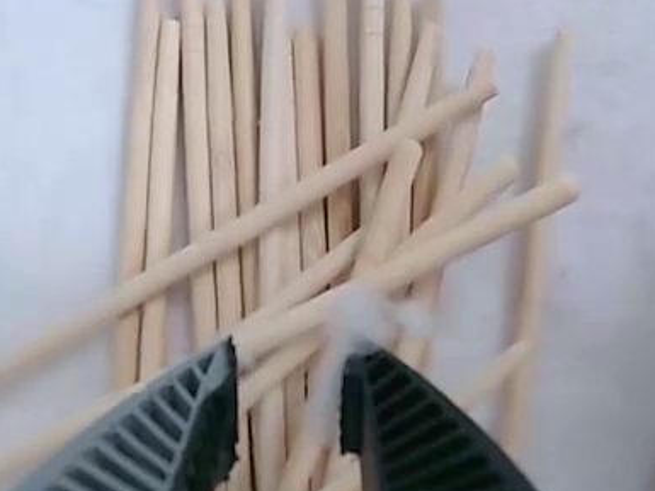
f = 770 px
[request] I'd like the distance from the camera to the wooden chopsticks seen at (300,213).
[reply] 0.167 m
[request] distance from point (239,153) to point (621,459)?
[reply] 0.108 m
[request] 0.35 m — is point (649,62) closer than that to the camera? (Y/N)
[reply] Y
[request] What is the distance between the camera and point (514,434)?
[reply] 0.171 m
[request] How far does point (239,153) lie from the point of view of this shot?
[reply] 0.169 m
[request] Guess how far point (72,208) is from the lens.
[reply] 0.173 m
